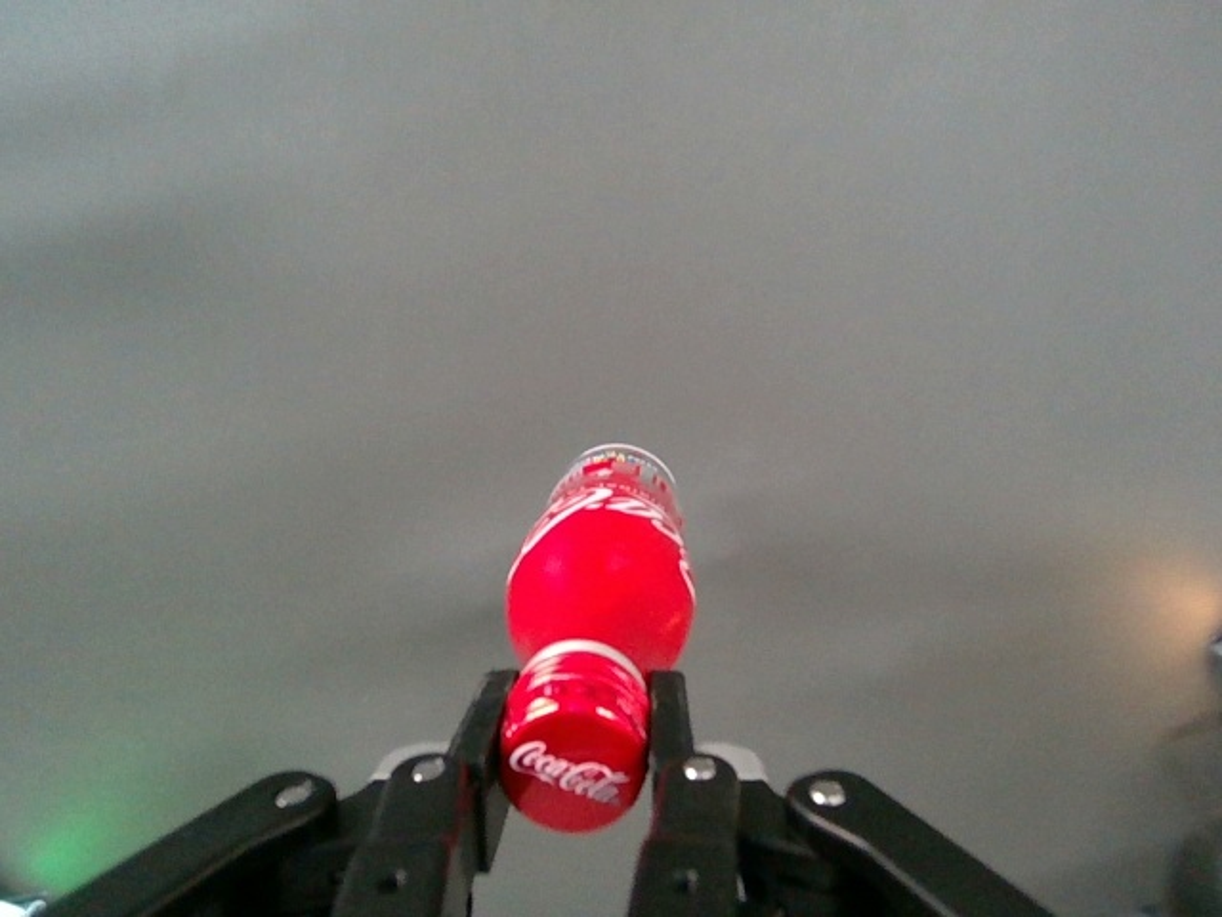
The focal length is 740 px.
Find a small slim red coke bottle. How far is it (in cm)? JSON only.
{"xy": [600, 593], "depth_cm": 17.0}
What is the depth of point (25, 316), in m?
0.443
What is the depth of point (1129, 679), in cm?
54.0
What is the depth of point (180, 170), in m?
0.435
